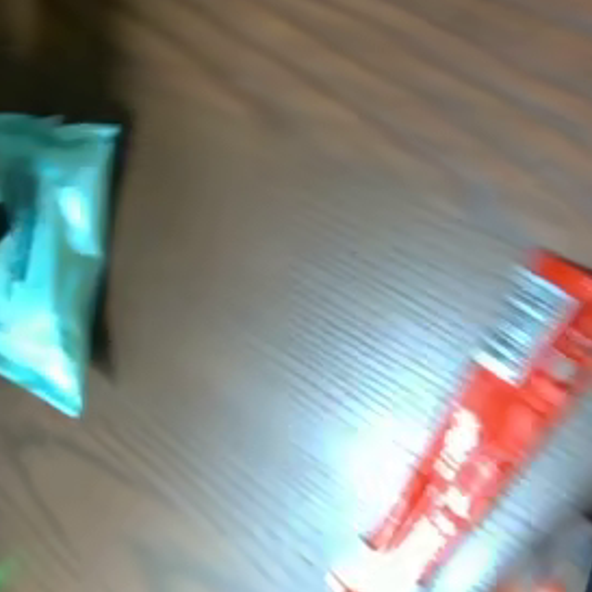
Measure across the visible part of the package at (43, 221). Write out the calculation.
Actual size ≈ 13.5 cm
Edge pixels: (26, 388), (54, 121)
Size in pixels = √((54 − 26)² + (388 − 121)²) = 268 px
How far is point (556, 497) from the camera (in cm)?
23.3
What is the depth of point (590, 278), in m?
0.212
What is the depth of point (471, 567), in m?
0.256
